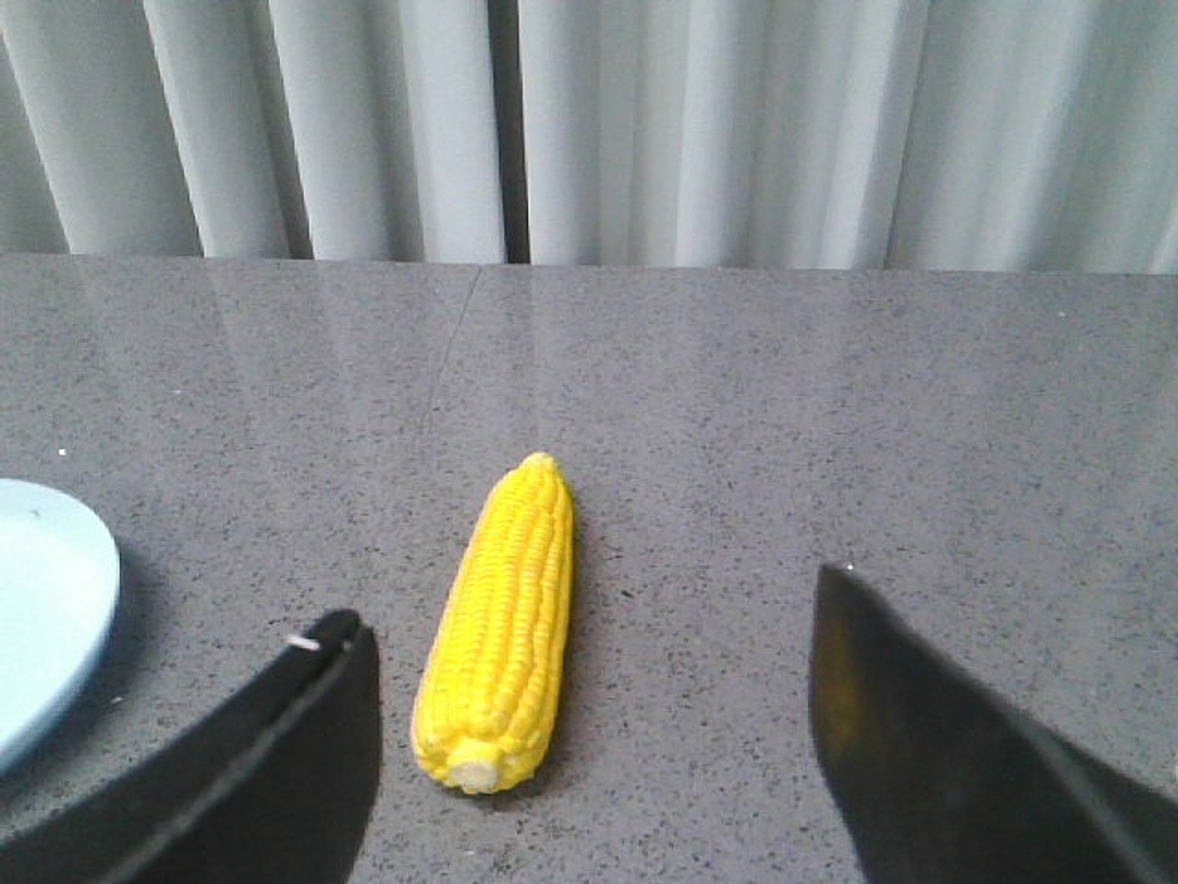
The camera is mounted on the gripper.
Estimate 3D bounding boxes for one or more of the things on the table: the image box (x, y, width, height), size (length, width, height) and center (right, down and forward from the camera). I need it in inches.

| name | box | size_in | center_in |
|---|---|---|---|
| yellow corn cob | [410, 453, 162, 341] | [6.4, 1.8, 1.9] | [-1.2, 2.7, 14.7] |

